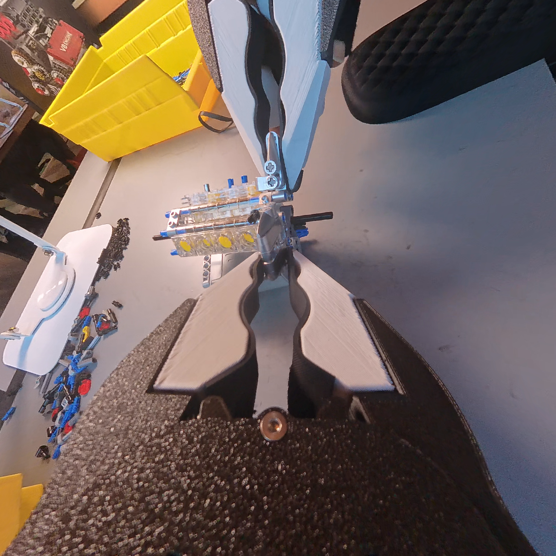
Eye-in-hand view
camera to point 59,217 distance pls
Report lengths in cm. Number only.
47.7
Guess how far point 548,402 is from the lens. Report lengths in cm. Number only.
11.7
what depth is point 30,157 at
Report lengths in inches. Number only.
64.9
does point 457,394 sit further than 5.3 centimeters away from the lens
yes
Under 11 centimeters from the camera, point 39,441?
no
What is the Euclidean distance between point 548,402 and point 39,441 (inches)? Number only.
17.5
